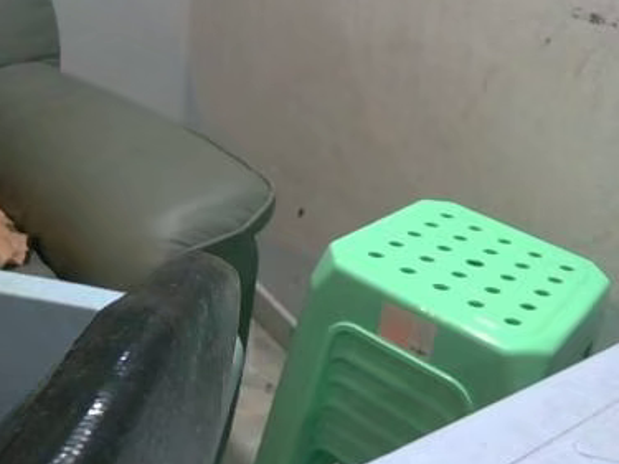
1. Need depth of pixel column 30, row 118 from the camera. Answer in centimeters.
97.6
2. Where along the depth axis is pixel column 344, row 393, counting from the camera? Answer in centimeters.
71.3
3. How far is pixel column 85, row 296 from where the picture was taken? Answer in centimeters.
49.0
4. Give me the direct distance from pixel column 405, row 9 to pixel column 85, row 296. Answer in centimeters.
70.4
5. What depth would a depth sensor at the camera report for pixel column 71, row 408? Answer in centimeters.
6.4
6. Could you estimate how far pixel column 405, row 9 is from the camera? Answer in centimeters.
100.0
